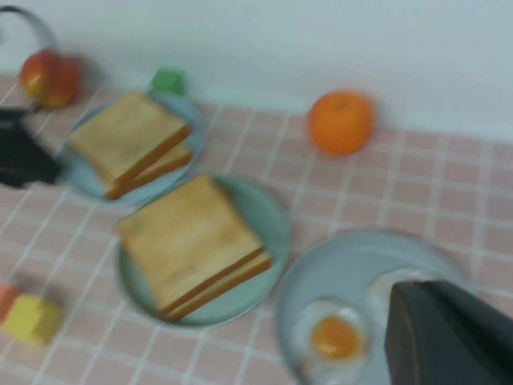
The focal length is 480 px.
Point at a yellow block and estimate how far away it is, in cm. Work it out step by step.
Pixel: (32, 320)
Edges: (10, 309), (55, 330)
Size in the image = √((55 - 10)² + (330 - 309)²) = 50 px
Actual size ≈ 4.9 cm
Depth = focal length · actual size / size in the image = 480 · 4.9 / 50 = 47.0 cm
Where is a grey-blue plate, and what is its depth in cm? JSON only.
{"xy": [265, 217], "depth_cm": 54.8}
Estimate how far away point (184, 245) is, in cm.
49.6
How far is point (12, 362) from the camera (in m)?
0.495
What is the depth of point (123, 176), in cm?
58.0
